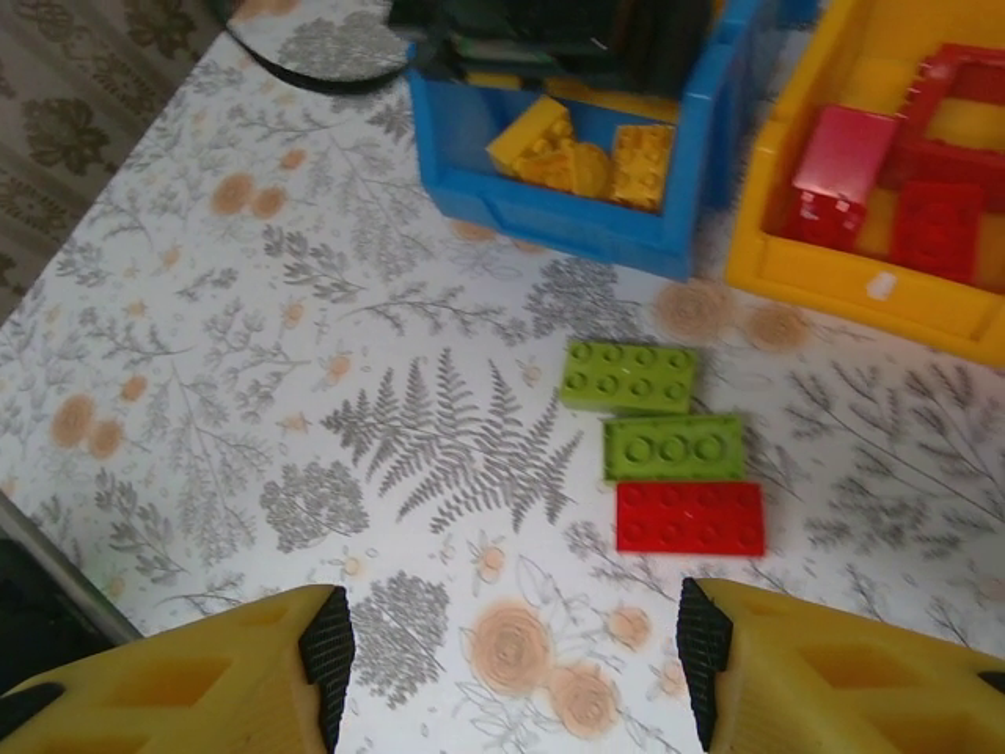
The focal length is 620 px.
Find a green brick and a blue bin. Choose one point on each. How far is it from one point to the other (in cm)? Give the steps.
Green brick: at (616, 377), depth ≈ 30.2 cm
Blue bin: at (459, 117), depth ≈ 32.9 cm
Gap in the image plane ≈ 16.1 cm
Depth gap = 32.9 - 30.2 = 2.7 cm
Total distance = √(gap in the image plane² + depth gap²) = √(16.1² + 2.7²) = 16.3 cm
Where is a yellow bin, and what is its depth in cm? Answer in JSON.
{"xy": [864, 55], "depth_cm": 33.1}
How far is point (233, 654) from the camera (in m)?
0.069
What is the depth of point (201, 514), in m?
0.374
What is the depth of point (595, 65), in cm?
20.7
